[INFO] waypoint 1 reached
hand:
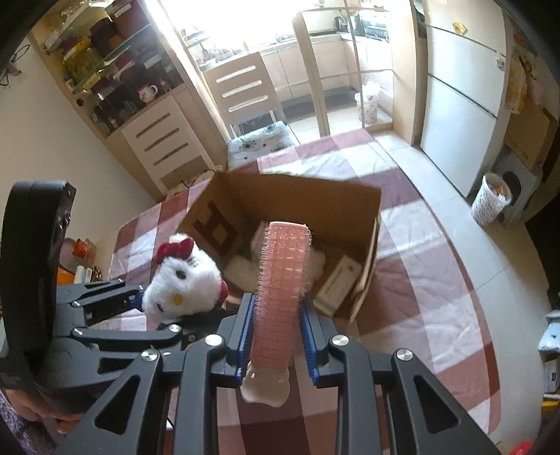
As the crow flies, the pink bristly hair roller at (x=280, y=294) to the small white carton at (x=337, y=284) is 21.8 cm.
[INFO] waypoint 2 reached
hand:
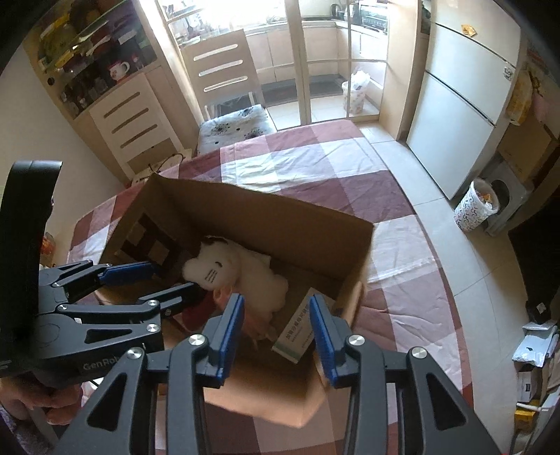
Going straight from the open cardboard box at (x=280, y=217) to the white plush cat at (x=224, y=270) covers 8.8 cm.
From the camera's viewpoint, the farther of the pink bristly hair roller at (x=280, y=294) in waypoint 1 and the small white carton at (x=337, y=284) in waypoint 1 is the small white carton.
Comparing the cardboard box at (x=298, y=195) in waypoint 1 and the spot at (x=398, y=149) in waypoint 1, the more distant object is the spot at (x=398, y=149) in waypoint 1.
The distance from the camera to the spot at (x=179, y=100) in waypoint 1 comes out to 87.1 cm.
